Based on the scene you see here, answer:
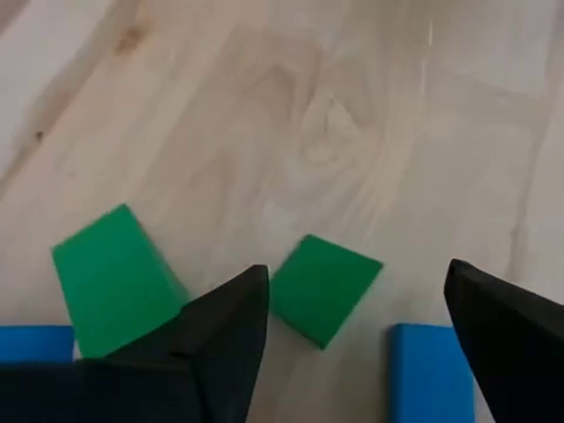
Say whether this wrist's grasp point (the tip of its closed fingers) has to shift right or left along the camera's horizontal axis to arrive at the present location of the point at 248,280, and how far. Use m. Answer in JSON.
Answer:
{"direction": "left", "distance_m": 0.029}

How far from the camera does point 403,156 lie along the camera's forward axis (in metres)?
0.159

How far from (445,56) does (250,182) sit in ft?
0.375

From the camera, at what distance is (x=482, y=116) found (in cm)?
16.5

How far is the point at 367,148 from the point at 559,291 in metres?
0.094

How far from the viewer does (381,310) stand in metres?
0.136

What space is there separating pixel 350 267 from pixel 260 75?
0.098 m

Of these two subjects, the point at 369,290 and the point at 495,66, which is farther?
the point at 495,66

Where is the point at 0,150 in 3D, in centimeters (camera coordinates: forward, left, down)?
(16.8, 11.5, -2.5)

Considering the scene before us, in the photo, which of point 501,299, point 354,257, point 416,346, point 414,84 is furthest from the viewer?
point 414,84

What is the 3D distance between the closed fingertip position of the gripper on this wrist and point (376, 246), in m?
0.041

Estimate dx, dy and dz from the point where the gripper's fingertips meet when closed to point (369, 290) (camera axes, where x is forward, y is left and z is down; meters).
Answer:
(0.032, -0.011, 0.011)

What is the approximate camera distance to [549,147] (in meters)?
0.158

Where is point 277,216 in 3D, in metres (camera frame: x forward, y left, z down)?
(0.152, 0.001, 0.002)

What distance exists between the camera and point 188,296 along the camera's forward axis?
0.141m

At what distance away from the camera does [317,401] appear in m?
0.126

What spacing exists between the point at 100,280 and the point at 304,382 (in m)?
0.078

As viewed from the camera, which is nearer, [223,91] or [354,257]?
[354,257]

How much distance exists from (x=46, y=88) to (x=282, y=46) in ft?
0.353

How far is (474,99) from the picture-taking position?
0.555 ft

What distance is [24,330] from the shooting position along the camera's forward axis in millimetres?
131

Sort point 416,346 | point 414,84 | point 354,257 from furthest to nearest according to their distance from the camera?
point 414,84 → point 354,257 → point 416,346

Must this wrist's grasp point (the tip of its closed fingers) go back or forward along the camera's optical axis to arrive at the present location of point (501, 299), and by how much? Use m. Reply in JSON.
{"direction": "back", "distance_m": 0.031}

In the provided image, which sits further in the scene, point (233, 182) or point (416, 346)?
point (233, 182)

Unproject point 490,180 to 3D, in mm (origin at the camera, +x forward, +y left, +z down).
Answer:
(154, -89, -13)

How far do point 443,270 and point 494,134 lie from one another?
0.070 meters

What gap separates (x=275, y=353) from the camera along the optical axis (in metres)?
0.133
